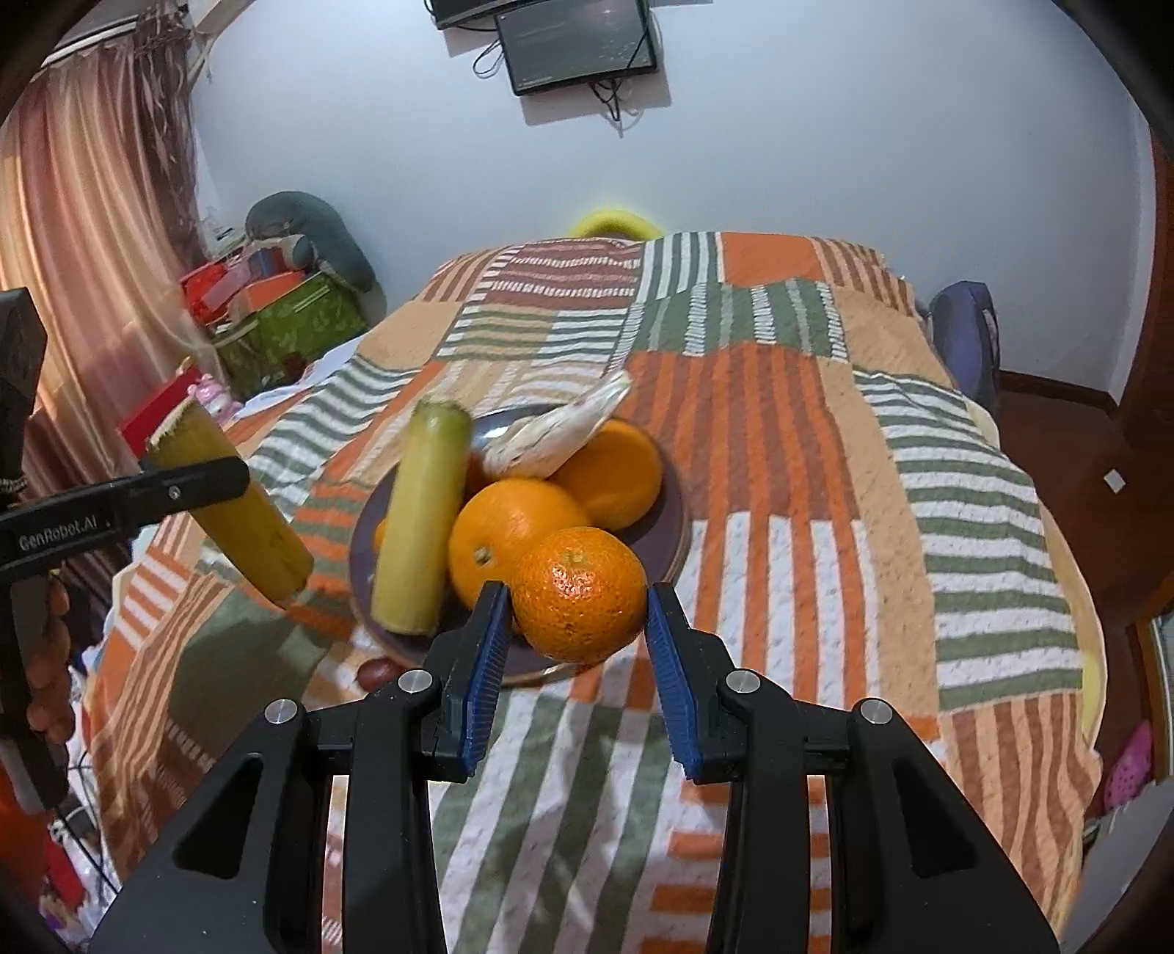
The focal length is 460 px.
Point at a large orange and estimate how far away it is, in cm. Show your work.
Position in the image: (580, 588)
Edges: (511, 595), (646, 595)
Size in the image = 646 - 511 = 135 px
True size ≈ 3.3 cm
Distance from the camera = focal length * true size / size in the image = 460 * 3.3 / 135 = 11.2 cm
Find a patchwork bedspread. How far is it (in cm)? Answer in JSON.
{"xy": [870, 548], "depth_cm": 17.1}
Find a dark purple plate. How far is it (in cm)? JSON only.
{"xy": [658, 538], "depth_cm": 19.5}
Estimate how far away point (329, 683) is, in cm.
17.3
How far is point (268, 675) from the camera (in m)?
0.176
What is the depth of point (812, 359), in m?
0.285
